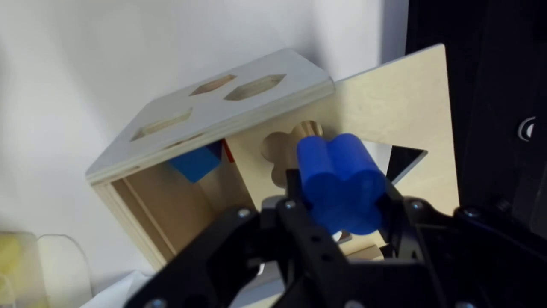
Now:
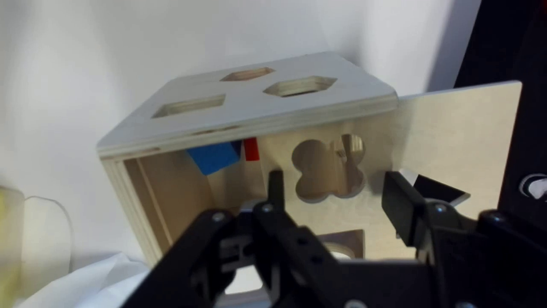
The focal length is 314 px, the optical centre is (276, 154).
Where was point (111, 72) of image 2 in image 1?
[91, 107]
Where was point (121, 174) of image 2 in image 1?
[112, 195]
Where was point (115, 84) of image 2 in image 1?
[97, 117]
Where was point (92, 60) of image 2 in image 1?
[72, 99]
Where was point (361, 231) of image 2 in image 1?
moved
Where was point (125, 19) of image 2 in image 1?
[94, 56]
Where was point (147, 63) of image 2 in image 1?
[123, 92]
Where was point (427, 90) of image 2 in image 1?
[385, 65]
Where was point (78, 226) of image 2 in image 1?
[91, 254]
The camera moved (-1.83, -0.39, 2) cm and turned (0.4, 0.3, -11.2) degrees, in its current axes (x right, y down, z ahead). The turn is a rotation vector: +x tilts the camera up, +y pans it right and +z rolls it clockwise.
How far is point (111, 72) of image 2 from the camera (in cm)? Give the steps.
In image 1: (91, 107)
Lens distortion: small
Without the rotation = (91, 107) rotated by (-0.4, -0.3, 11.2) degrees = (102, 74)
Shift in x = 102 - 111 = -9 px, too small to triangulate
Estimated depth ≈ 26.6 cm
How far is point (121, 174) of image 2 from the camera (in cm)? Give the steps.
In image 1: (112, 195)
Lens distortion: small
Without the rotation = (112, 195) rotated by (-0.4, -0.3, 11.2) degrees = (105, 164)
Shift in x = 105 - 121 = -16 px
Pixels from centre = 105 - 276 = -171 px
Depth = (focal length × move right - pixels from centre × move ahead) / shift = (314 × (-1.83) - (-171) × 2) / (-16) = (-574.62 - (-342)) / (-16) = -232.62 / (-16) = 14.5 cm
